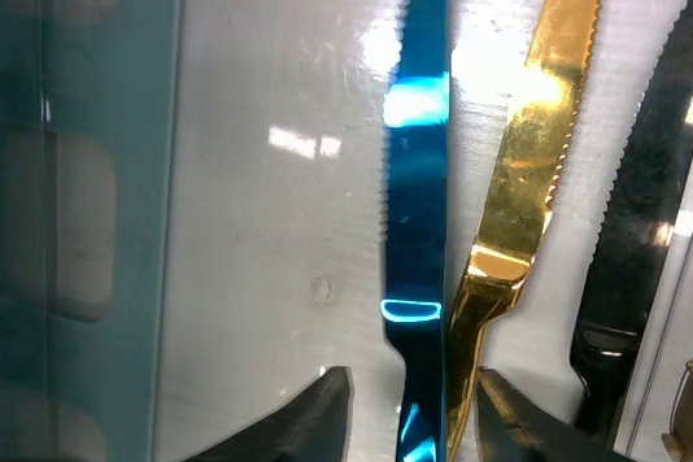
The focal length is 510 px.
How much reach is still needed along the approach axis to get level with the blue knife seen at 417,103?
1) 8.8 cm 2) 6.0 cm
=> 2
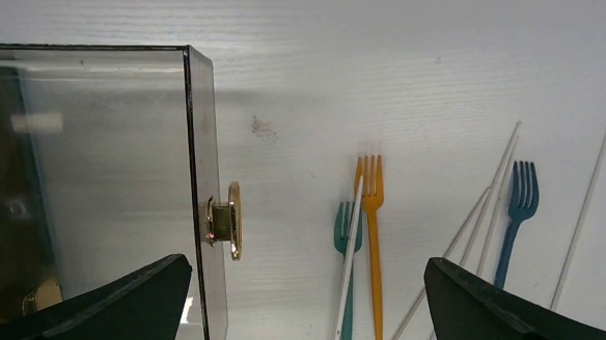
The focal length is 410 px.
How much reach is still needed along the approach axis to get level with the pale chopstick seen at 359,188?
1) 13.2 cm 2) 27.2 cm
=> 1
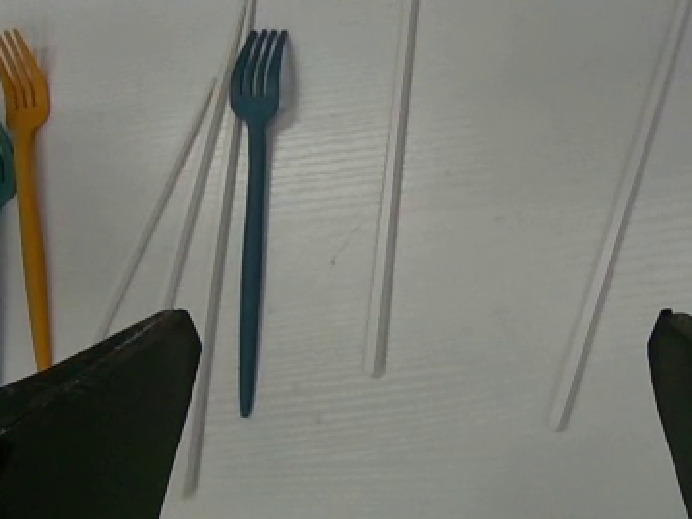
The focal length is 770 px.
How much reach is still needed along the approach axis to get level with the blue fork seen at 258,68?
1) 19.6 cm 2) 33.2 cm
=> 1
